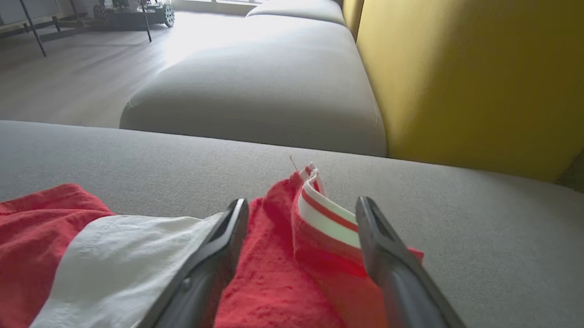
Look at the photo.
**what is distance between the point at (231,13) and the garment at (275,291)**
357.4 cm

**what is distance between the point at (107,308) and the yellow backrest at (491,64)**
50.5 cm

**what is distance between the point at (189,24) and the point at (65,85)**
157.7 cm

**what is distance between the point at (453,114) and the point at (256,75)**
42.4 cm

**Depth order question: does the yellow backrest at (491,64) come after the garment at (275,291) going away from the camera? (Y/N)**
Y

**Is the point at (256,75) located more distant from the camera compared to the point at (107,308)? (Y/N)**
Y

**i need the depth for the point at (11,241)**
18.7 cm

